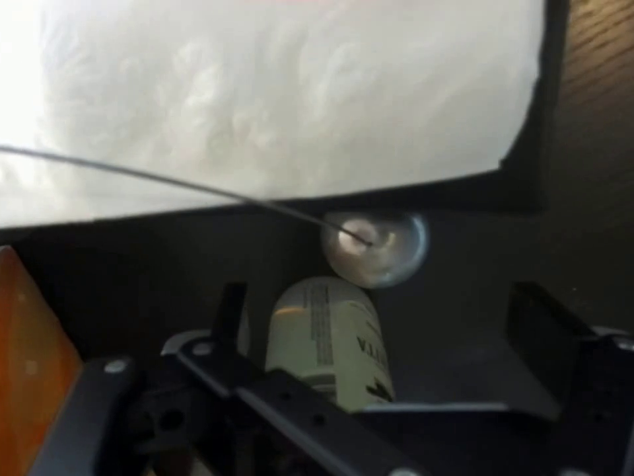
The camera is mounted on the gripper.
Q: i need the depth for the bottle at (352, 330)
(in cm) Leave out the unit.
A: 17.9
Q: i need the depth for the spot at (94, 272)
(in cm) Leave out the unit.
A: 21.9
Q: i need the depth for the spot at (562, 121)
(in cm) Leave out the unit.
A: 18.4
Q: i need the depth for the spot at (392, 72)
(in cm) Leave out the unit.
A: 9.7
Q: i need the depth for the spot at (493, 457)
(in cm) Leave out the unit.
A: 8.5
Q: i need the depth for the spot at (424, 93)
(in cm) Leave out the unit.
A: 9.9
